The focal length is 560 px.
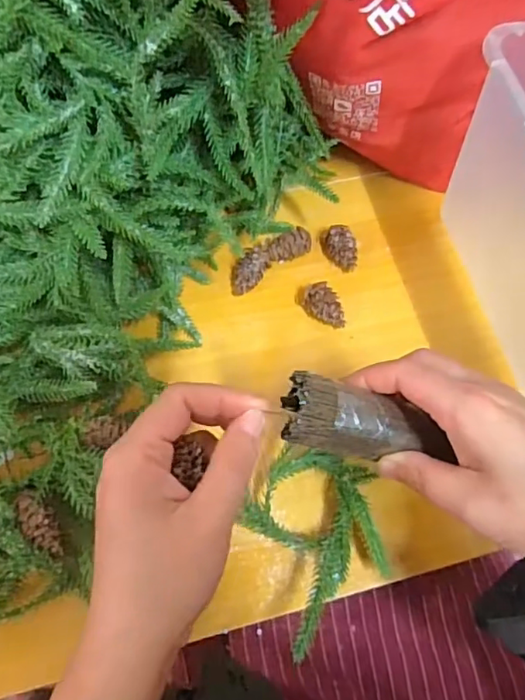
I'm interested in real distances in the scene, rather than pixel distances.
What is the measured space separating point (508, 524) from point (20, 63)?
30.9 cm

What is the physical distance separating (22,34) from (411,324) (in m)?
0.302

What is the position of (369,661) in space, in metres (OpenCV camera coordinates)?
(0.075, 0.216, 0.402)

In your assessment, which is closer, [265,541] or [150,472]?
[150,472]

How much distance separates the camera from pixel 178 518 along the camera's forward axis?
0.747ft

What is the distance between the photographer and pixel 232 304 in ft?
1.390

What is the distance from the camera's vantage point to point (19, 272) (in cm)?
34.7

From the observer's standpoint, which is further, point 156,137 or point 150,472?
point 156,137

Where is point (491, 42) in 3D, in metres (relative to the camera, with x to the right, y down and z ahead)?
(0.132, -0.178, 0.314)

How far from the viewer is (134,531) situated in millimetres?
224

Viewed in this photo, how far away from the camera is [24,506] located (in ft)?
1.028

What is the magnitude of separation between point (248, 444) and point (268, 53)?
9.05 inches

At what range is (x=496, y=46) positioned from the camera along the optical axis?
313 mm

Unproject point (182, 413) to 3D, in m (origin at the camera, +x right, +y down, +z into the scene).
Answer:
(-0.035, 0.028, 0.249)

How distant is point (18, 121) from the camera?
28.1 cm

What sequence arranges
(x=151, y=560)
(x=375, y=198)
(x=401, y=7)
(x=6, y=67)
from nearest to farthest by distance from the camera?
(x=151, y=560) < (x=6, y=67) < (x=401, y=7) < (x=375, y=198)

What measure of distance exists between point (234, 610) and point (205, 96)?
31.0cm

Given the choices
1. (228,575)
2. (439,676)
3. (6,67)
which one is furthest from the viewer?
(439,676)

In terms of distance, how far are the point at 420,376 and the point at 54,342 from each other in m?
0.209

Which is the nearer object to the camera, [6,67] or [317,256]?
[6,67]

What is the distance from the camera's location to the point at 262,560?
35.5 cm

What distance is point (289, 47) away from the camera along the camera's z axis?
0.315m

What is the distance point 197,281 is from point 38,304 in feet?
0.388
